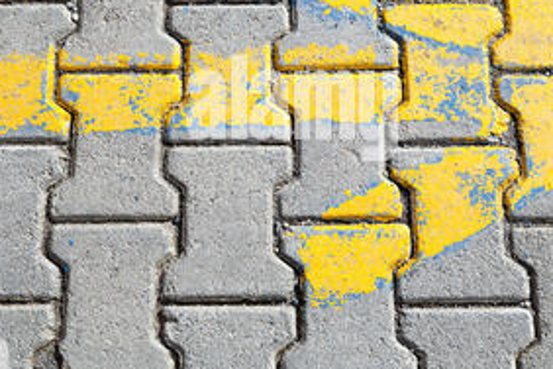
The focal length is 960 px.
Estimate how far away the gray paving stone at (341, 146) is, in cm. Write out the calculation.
Opposite edges: (344, 72), (344, 220)
Actual size ≈ 35.3 cm
Size in the image = 220 - 72 = 148 px
Depth = focal length * actual size / size in the image = 960 * 35.3 / 148 = 229.0 cm
